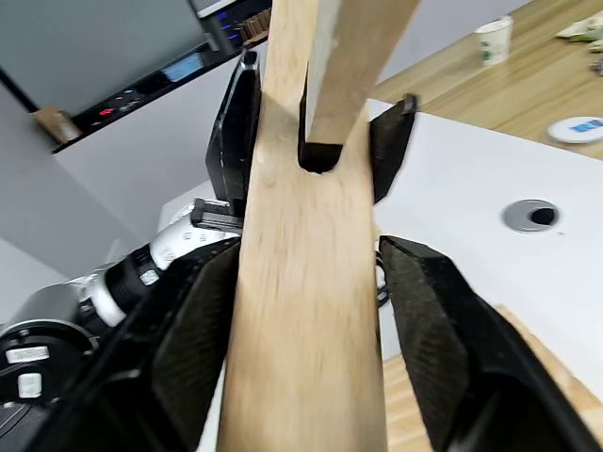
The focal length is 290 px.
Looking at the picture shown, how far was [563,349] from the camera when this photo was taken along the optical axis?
0.24 meters

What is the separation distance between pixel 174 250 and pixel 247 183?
148 millimetres

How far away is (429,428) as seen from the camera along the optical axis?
67mm

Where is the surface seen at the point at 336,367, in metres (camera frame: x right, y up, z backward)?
(0.008, -0.035, -0.075)

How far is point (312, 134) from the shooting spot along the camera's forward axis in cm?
8.4

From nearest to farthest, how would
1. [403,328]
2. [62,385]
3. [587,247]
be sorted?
[403,328] → [62,385] → [587,247]

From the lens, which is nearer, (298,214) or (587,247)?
(298,214)

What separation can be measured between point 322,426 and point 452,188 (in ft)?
1.47

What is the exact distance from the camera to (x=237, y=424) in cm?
6.9

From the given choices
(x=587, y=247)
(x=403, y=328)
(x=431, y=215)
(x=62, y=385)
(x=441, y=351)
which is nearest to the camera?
(x=441, y=351)

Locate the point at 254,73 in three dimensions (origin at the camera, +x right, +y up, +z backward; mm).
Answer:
(-18, 53, -95)

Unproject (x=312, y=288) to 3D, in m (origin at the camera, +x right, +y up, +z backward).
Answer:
(0.001, -0.016, -0.083)

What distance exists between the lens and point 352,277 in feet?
0.28

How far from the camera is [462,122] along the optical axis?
564 mm

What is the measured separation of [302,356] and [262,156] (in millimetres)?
64

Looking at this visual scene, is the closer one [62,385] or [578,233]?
[62,385]

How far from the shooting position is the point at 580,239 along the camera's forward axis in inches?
11.99

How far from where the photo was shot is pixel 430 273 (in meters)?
0.07

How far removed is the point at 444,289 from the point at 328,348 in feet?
0.11

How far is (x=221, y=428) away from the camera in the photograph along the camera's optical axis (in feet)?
0.23

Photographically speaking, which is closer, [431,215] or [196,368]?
[196,368]

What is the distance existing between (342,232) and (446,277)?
3.3cm

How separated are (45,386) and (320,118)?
290mm
